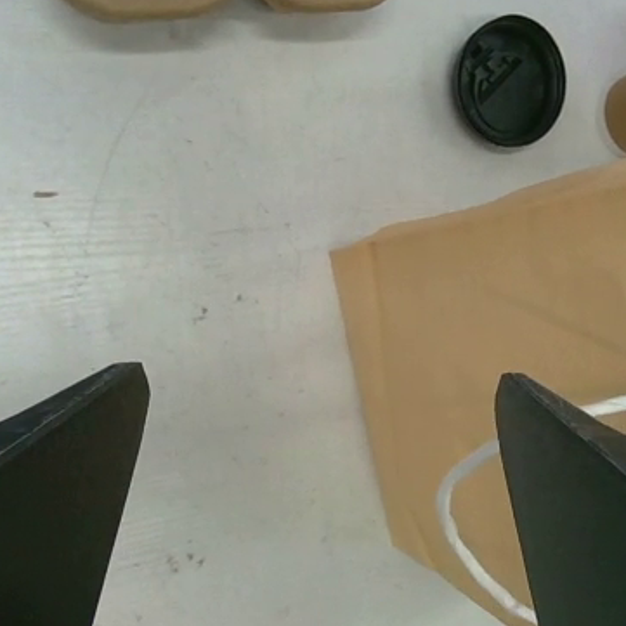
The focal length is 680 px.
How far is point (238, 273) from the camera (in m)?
0.430
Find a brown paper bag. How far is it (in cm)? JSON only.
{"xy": [543, 283], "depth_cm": 26.2}
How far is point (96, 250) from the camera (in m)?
0.397
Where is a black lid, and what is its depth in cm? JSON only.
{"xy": [508, 78], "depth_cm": 50.0}
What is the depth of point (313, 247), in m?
0.450
